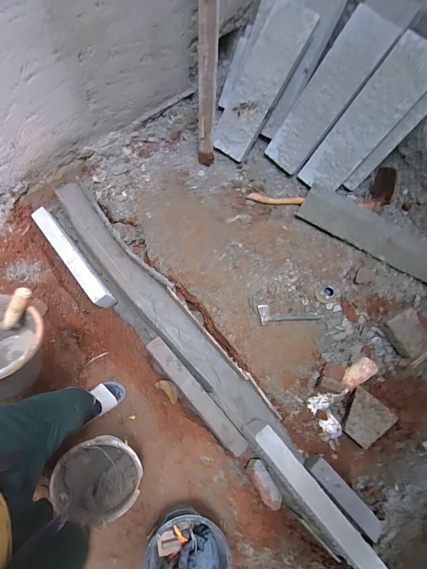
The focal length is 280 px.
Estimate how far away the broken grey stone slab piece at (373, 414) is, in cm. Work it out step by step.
Edges: (355, 389), (396, 423)
Real span ≈ 23.0 cm
Span in the image = √((396 − 355)² + (423 − 389)²) = 53 px
Depth = focal length × real span / span in the image = 280 × 23.0 / 53 = 121.5 cm
